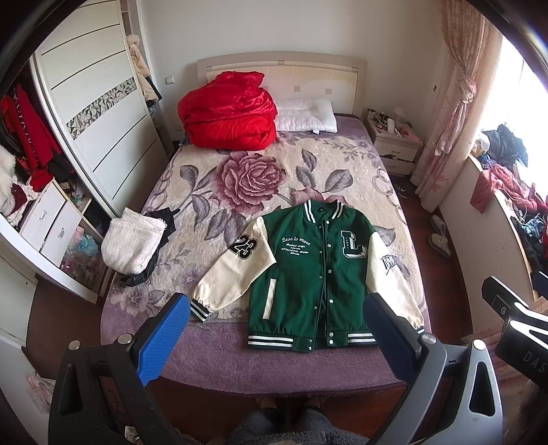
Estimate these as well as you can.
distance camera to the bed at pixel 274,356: 59.9 cm
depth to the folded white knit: 73.3 cm
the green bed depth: green bed not visible
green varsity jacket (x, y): 308,273
